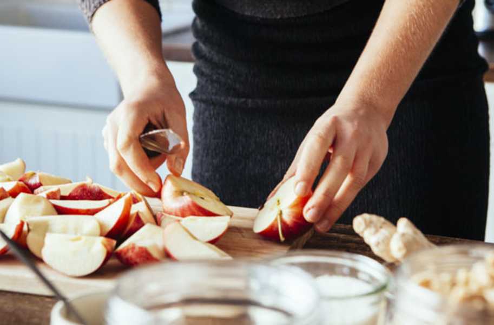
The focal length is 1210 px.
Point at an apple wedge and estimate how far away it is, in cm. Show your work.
Pixel: (58, 228)
Edges: (27, 235), (97, 221)
Size in the image = sqrt((97 - 27)^2 + (235 - 221)^2) = 71 px
Actual size ≈ 7.7 cm
Distance = focal length * actual size / size in the image = 1210 * 7.7 / 71 = 131.2 cm
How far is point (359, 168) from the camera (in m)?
1.360
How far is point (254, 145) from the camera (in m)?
1.749
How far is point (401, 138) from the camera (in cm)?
170.0
